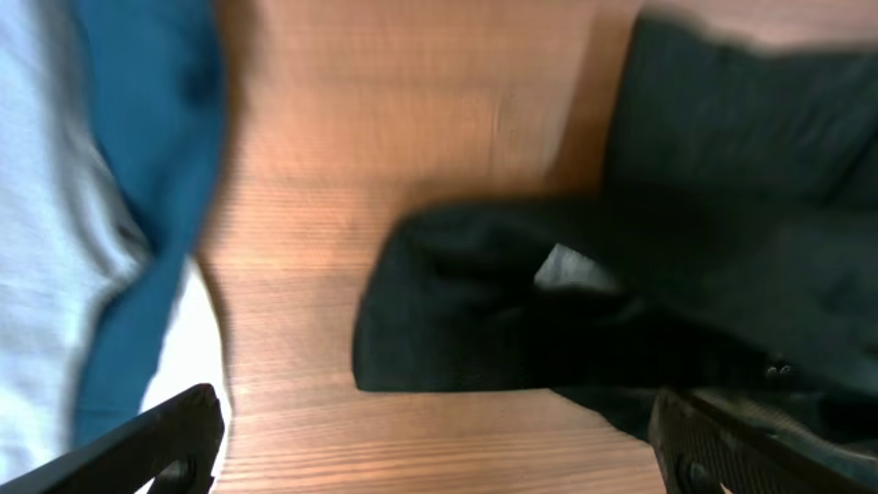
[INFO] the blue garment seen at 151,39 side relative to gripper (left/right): left
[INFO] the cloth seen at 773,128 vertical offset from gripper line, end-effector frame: up 0.017 m
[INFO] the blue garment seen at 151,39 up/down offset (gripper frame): up 0.070 m
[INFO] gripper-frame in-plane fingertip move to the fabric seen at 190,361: left 0.133 m / down 0.086 m
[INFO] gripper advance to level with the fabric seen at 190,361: 0.114 m
